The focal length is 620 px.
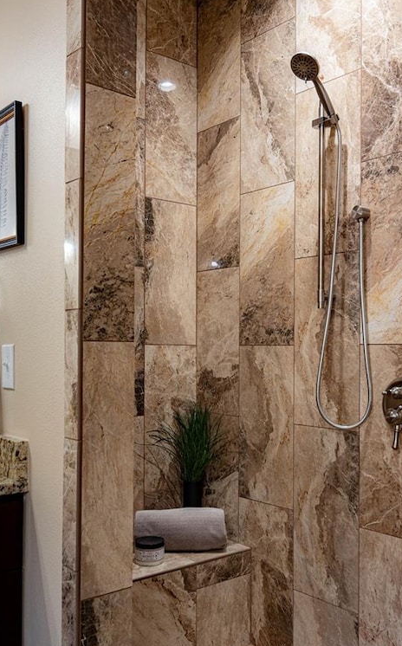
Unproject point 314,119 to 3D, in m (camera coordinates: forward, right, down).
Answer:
(2.35, 0.43, -0.76)

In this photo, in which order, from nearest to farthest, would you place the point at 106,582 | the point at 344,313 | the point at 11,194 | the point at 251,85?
the point at 106,582
the point at 11,194
the point at 344,313
the point at 251,85

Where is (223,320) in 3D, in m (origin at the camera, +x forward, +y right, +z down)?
(2.75, 0.10, -0.01)

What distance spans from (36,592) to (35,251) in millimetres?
942

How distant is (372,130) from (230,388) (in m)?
1.19

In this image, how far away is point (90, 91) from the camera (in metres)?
1.54

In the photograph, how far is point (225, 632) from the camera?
2.44 m

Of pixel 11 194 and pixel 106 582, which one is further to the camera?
pixel 11 194

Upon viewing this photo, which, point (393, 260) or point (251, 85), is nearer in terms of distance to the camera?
point (393, 260)

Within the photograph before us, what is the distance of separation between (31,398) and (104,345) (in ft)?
1.22

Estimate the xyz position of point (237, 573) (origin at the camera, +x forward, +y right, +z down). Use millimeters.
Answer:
(2482, 150, 1022)

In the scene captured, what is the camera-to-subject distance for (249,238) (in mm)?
2636

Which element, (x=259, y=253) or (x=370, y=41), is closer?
(x=370, y=41)

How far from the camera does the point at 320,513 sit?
2.25 metres

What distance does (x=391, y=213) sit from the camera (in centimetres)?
207

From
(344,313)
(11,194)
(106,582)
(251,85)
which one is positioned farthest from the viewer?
(251,85)

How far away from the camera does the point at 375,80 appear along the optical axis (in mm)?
2131

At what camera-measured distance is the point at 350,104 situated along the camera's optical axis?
2.22 metres

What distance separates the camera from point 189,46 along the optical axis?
2914 millimetres

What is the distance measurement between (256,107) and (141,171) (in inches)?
21.8

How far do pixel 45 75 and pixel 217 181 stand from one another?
1.20 meters

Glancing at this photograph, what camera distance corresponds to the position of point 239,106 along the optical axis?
8.90ft

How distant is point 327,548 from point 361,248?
1087 millimetres
